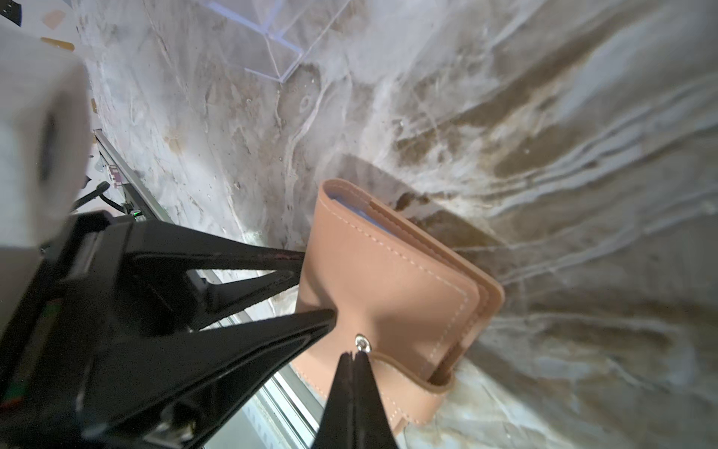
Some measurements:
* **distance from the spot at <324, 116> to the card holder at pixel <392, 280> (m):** 0.074
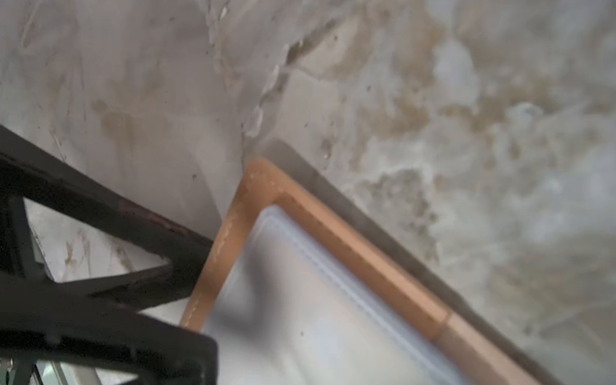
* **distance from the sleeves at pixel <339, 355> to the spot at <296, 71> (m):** 0.068
